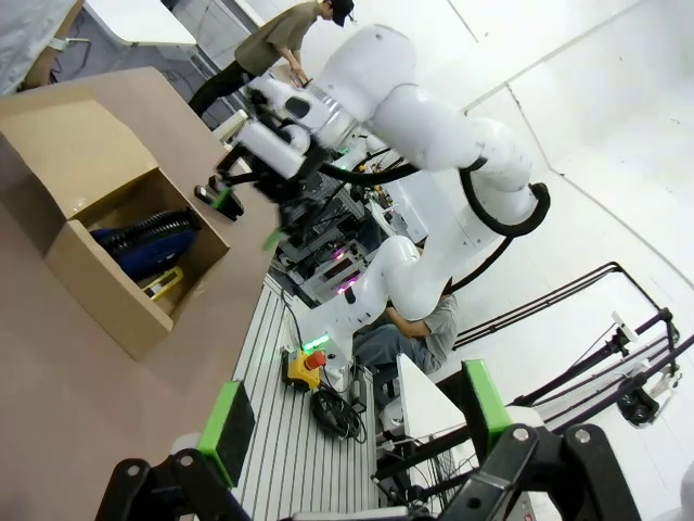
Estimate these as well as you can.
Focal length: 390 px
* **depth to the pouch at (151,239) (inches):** 18
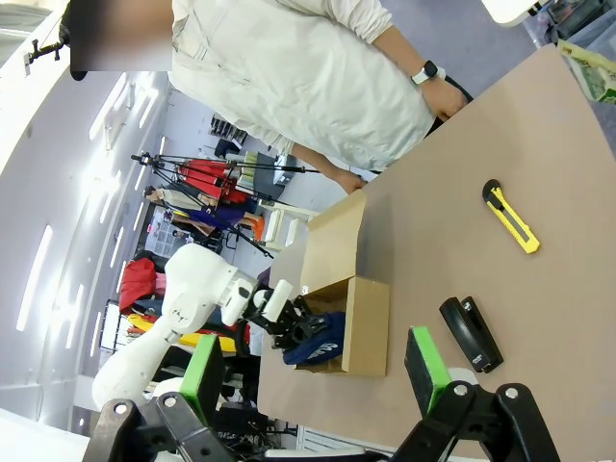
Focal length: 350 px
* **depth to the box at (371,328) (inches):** 25
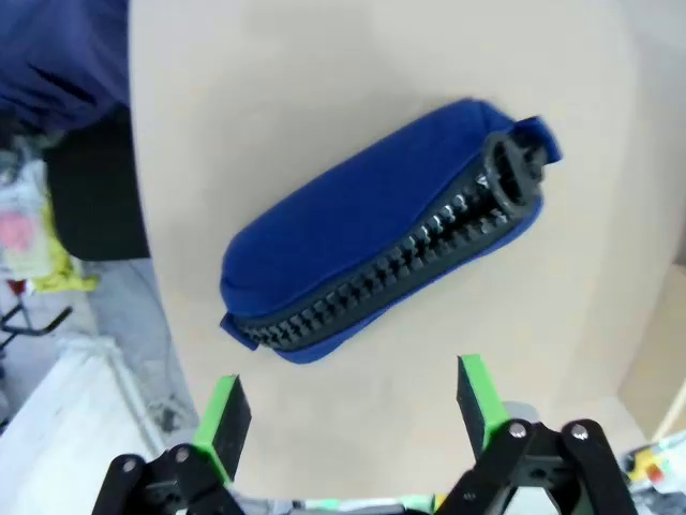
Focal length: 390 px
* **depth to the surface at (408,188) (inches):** 8
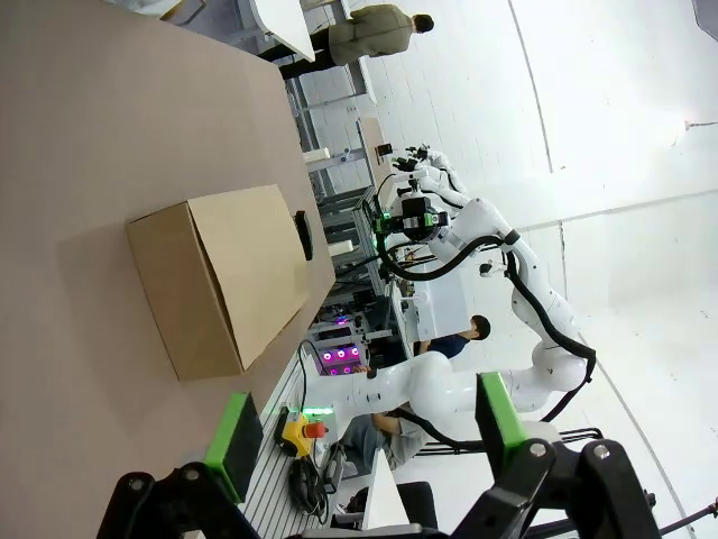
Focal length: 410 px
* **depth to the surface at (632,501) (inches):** 3
